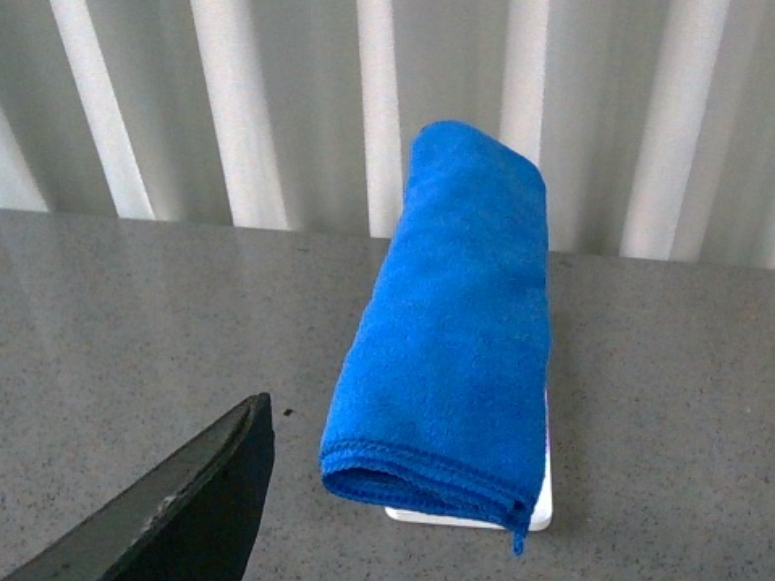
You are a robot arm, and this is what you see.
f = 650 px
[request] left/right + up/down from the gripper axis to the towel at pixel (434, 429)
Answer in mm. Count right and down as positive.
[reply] [-25, 125]
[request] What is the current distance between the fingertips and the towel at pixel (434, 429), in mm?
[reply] 186
